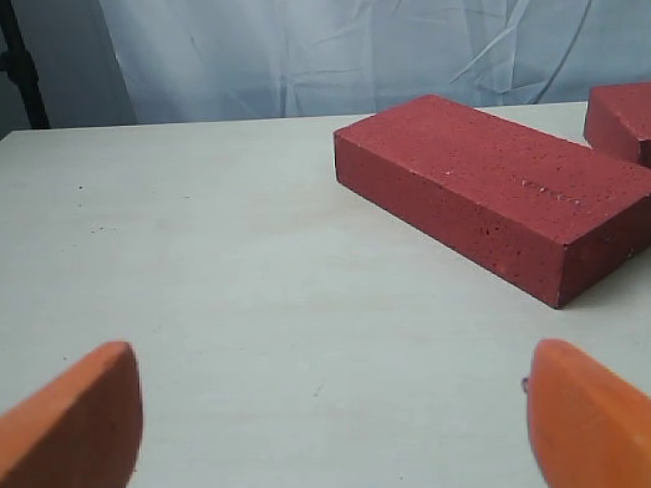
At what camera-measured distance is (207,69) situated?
2.593 ft

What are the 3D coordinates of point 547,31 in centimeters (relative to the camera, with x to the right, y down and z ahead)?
(26.5, -25.4, 73.0)

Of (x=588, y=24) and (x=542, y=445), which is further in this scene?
(x=588, y=24)

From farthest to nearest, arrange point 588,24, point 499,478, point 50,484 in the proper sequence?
point 588,24, point 499,478, point 50,484

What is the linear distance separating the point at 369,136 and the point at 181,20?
0.37m

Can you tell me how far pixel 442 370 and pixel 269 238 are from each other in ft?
0.66

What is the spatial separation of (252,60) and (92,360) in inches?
28.41

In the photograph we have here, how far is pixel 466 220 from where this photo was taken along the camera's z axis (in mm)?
441

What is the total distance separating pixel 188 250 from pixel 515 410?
28.5 cm

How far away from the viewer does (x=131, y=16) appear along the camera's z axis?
76.4 cm

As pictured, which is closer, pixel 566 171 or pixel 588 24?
pixel 566 171

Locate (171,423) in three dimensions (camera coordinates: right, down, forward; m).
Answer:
(-0.088, 0.103, 0.357)

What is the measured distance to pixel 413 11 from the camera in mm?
727

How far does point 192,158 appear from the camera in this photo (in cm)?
65.5

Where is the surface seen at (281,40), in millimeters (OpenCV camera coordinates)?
(-54, -255, 761)

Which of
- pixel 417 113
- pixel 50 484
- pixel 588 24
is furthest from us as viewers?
pixel 588 24

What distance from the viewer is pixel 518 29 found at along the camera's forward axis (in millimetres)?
730

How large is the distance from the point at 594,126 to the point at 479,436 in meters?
0.37

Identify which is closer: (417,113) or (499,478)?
(499,478)

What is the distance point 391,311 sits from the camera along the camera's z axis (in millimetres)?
418

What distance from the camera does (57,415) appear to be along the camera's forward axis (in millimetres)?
90

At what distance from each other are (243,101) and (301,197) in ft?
0.99

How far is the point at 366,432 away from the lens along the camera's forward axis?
13.29 inches
